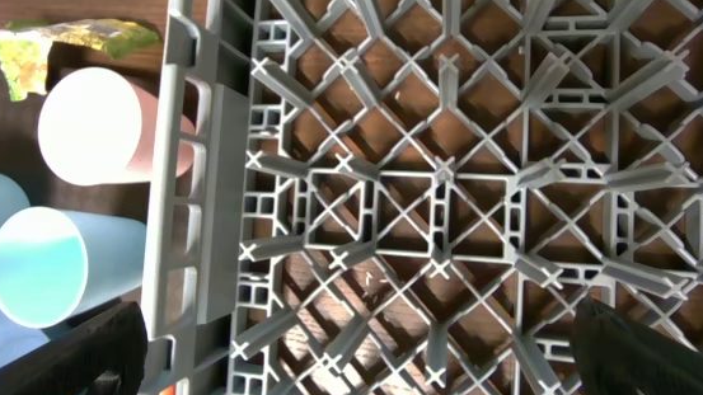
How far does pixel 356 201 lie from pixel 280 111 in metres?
0.091

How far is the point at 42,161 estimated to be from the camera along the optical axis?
0.378 meters

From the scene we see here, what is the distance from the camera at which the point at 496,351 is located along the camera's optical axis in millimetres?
280

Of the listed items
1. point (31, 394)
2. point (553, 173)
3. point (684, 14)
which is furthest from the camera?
point (684, 14)

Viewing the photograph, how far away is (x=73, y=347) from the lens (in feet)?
0.235

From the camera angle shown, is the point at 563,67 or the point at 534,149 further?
the point at 534,149

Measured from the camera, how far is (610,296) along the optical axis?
0.848 ft

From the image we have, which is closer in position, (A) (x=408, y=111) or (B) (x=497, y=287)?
(B) (x=497, y=287)

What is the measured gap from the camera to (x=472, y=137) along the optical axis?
28.7 cm

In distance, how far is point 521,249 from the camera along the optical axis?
269mm

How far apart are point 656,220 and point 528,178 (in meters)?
0.088

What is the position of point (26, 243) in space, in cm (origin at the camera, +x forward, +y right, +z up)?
(29.6, -23.0, -3.2)

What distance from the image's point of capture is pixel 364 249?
26.7cm

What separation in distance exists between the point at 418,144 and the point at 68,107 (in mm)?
235

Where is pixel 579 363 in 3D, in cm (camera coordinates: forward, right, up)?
(8.4, 4.7, -3.4)

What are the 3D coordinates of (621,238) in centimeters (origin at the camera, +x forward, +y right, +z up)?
(25.7, 17.1, -2.6)

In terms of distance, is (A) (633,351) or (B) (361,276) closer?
(A) (633,351)

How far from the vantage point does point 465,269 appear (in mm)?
284

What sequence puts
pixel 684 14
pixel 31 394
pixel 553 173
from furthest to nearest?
pixel 684 14 → pixel 553 173 → pixel 31 394

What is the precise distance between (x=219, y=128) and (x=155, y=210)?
0.074 meters

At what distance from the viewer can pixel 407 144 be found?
291 millimetres

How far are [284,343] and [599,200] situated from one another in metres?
0.245

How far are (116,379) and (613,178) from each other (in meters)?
0.270
